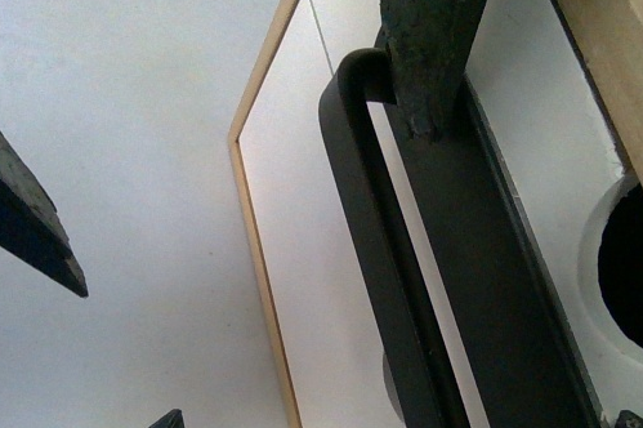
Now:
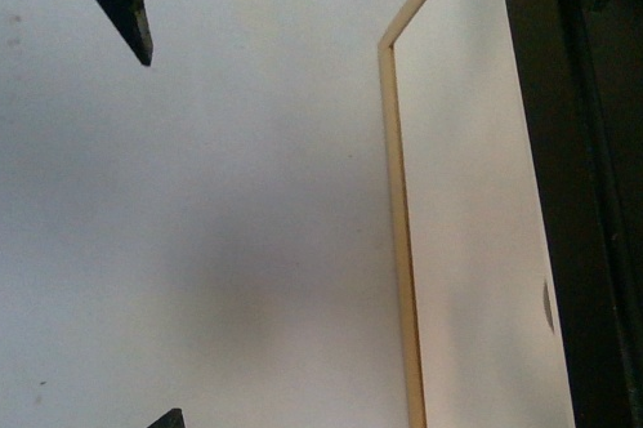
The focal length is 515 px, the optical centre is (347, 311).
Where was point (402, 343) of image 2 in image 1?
[288, 425]
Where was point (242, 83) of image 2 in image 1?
[90, 198]
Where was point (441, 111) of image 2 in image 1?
[282, 200]
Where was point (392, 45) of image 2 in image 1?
[237, 140]
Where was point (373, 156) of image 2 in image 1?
[234, 246]
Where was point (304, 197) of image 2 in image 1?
[167, 299]
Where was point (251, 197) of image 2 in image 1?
[111, 309]
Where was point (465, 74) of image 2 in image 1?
[293, 166]
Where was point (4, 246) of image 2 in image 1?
out of view
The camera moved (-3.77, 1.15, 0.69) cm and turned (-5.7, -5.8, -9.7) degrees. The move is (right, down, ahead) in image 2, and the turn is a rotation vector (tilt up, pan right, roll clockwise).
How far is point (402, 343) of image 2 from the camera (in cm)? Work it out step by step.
Same point in image 1: (288, 425)
Lens distortion: small
Corrected for the turn = (288, 425) rotated by (5.7, 5.8, 9.7) degrees = (327, 365)
Parallax in x = 327 - 402 = -75 px
Pixels from centre = 327 - 347 = -20 px
Depth = (focal length * move right - pixels from centre * move ahead) / parallax = (515 * (-3.77) - (-20) * 0.69) / (-75) = (-1941.55 - (-13.8)) / (-75) = -1927.75 / (-75) = 25.7 cm
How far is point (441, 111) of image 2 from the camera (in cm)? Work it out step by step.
Same point in image 1: (282, 200)
Lens distortion: small
Corrected for the turn = (282, 200) rotated by (5.7, 5.8, 9.7) degrees = (358, 141)
Parallax in x = 358 - 441 = -83 px
Pixels from centre = 358 - 347 = 11 px
Depth = (focal length * move right - pixels from centre * move ahead) / parallax = (515 * (-3.77) - 11 * 0.69) / (-83) = (-1941.55 - 7.59) / (-83) = -1949.14 / (-83) = 23.5 cm
